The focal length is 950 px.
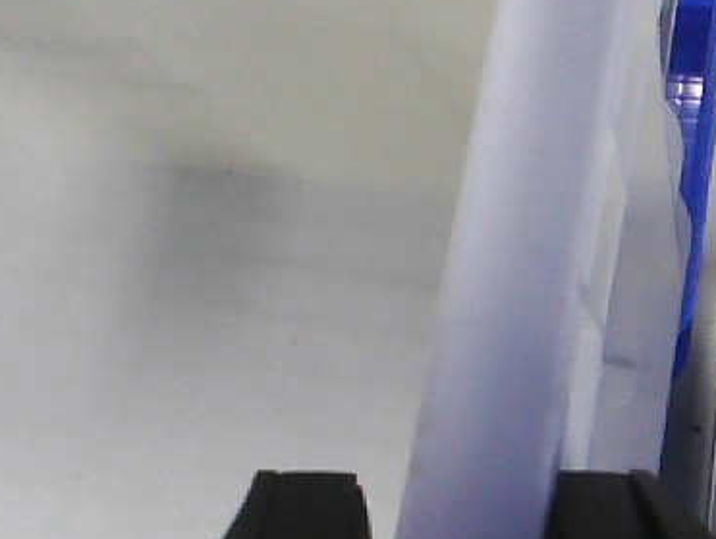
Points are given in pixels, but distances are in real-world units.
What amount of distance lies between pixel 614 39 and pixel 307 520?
6.6 cm

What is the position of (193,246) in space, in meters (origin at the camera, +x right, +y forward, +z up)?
(-0.061, 0.361, 0.009)

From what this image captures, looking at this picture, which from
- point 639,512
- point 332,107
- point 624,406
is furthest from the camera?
point 332,107

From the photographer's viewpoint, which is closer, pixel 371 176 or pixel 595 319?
pixel 595 319

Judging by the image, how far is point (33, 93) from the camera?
34.5cm

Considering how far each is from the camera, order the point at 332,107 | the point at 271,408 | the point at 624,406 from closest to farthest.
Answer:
the point at 624,406
the point at 332,107
the point at 271,408

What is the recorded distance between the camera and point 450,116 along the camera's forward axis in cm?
26.2

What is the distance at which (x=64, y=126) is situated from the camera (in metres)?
0.373

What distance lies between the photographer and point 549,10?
11.2 centimetres

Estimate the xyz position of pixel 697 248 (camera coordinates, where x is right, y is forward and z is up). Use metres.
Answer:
(0.128, 0.349, 0.008)

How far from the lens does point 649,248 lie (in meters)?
0.214

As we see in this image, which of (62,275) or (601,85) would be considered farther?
(62,275)

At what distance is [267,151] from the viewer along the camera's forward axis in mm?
333

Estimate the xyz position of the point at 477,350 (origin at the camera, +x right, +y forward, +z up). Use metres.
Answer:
(0.014, 0.106, -0.009)

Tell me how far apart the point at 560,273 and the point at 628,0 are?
35 mm

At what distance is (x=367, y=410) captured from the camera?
1.073 ft

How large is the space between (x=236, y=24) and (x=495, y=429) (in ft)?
0.553

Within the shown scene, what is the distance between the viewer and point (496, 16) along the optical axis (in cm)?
11.7

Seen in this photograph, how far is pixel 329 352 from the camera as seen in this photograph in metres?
0.336

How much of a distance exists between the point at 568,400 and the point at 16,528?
30.0 cm

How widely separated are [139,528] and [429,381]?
10.22 inches

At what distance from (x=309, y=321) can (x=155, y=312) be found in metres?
0.061
